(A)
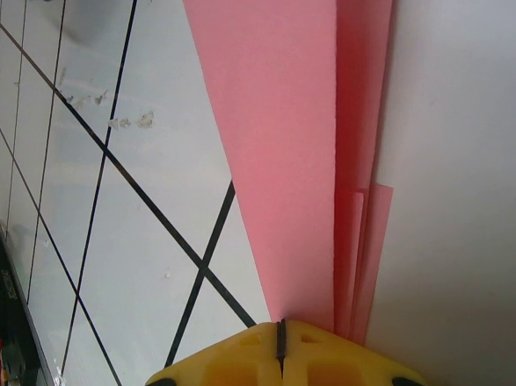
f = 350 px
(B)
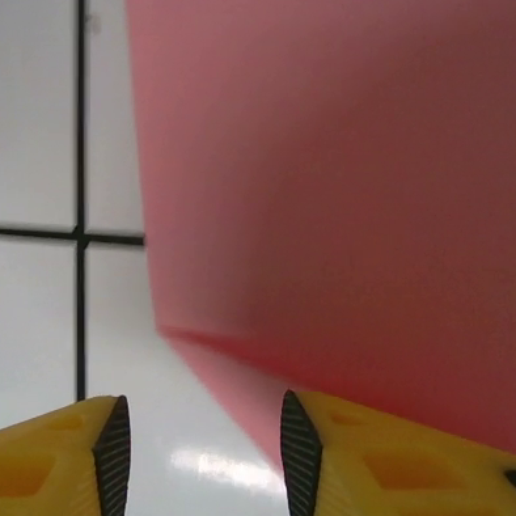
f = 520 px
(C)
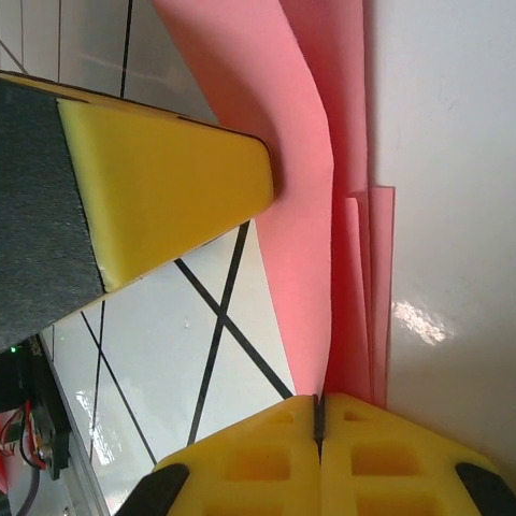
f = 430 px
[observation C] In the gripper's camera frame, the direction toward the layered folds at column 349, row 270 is up.
